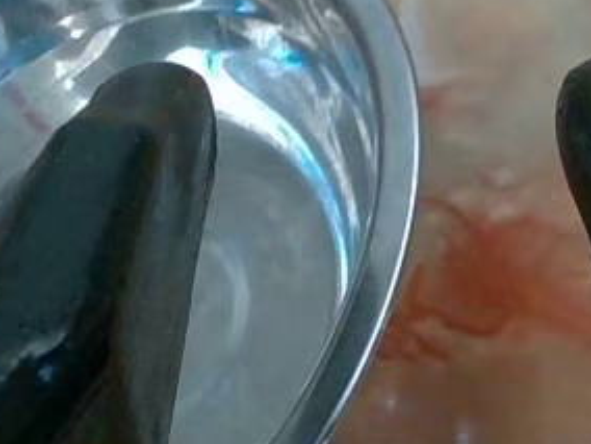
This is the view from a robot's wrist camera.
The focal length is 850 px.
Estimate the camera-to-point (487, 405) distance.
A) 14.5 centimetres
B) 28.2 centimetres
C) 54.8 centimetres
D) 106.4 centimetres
A) 14.5 centimetres
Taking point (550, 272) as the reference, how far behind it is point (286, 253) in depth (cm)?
2.3 centimetres
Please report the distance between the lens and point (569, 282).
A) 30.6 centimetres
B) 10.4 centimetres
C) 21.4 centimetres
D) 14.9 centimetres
D) 14.9 centimetres
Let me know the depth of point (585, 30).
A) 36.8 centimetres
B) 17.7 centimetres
B) 17.7 centimetres
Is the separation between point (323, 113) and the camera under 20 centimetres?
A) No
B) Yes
B) Yes
